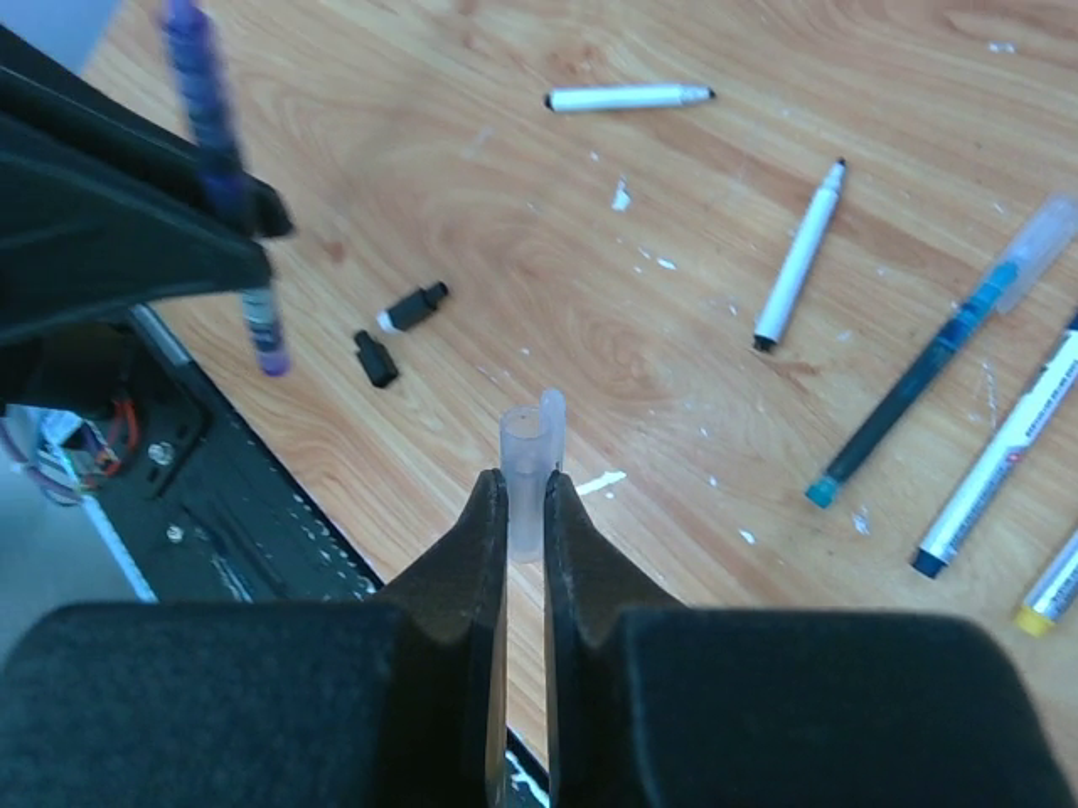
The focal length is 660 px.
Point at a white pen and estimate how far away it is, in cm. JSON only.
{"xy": [772, 320], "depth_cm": 26.8}
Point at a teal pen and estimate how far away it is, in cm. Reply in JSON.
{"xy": [1050, 231], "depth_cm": 23.4}
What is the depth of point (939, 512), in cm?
24.1
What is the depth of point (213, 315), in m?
0.422
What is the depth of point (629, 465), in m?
0.293
